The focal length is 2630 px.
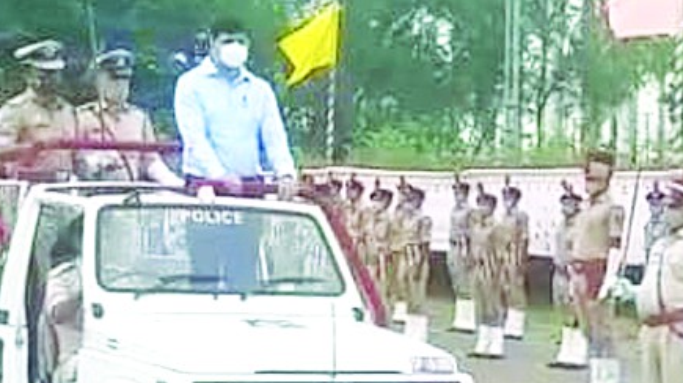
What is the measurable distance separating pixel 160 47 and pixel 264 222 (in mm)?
45671

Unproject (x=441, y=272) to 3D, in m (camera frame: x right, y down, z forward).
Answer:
(1.40, 1.13, 36.59)

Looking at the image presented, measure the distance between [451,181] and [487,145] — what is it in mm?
11524

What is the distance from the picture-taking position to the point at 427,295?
33592mm

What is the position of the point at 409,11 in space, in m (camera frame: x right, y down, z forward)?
(1.81, -4.82, 70.42)

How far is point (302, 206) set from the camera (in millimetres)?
13233

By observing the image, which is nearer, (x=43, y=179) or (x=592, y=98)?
(x=43, y=179)

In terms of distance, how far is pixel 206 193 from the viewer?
13070 millimetres

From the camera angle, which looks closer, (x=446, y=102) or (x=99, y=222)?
(x=99, y=222)

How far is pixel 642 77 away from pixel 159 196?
54938mm

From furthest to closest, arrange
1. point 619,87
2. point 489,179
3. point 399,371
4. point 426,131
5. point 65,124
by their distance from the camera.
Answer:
1. point 619,87
2. point 426,131
3. point 489,179
4. point 65,124
5. point 399,371

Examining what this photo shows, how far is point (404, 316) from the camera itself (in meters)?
29.1

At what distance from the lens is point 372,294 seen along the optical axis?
13.2m

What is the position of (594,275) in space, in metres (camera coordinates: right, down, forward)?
(2.23, 0.74, 23.12)

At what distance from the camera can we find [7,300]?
13441 mm

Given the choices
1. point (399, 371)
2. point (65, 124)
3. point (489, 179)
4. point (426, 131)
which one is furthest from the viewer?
point (426, 131)

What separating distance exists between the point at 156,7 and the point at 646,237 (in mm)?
37473

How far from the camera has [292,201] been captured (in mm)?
13305

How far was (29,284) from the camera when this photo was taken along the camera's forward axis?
43.6 feet

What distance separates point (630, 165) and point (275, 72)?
26.3 m

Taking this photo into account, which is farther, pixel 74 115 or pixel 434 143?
pixel 434 143

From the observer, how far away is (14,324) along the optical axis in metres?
13.3

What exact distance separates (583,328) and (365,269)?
398 inches
